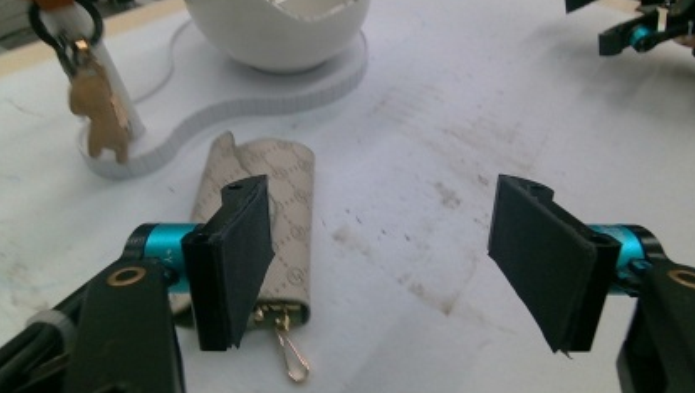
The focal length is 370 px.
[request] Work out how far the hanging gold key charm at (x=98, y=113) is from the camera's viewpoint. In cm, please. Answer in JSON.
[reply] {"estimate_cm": 18.1}
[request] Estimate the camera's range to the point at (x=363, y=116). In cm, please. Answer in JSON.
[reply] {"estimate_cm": 27.7}
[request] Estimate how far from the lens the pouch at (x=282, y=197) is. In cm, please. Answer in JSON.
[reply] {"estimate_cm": 19.2}
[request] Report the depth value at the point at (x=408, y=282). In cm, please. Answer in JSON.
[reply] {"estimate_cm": 19.3}
